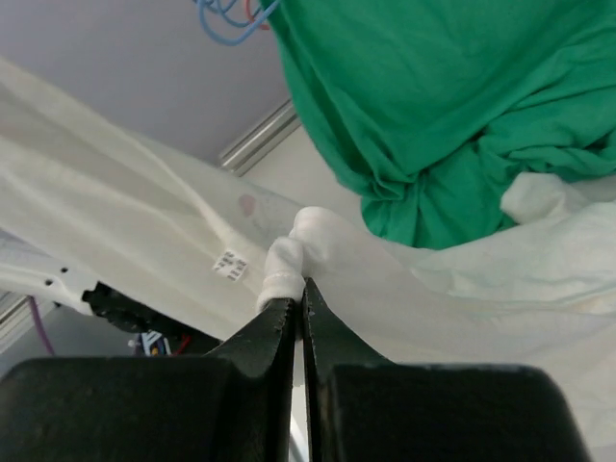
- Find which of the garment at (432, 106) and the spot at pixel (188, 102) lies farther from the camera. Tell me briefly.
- It's the spot at pixel (188, 102).
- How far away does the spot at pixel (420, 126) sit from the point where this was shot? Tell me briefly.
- It's 38.1 cm away.
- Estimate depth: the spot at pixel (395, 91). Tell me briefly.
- The spot at pixel (395, 91) sits about 32.8 cm away.
